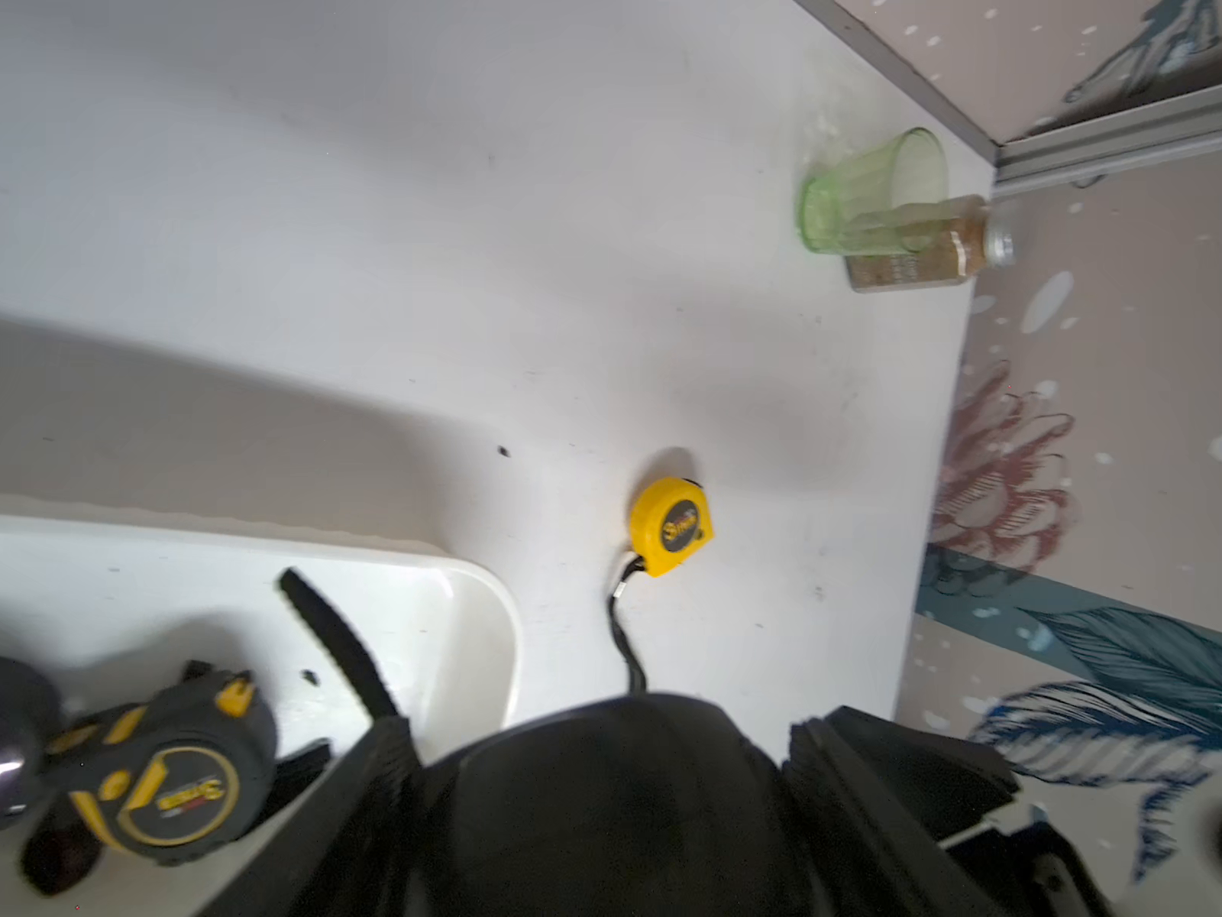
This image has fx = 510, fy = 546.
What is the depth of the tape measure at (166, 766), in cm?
19.5
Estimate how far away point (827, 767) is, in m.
0.081
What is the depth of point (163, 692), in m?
0.214
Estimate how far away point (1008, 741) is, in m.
0.579
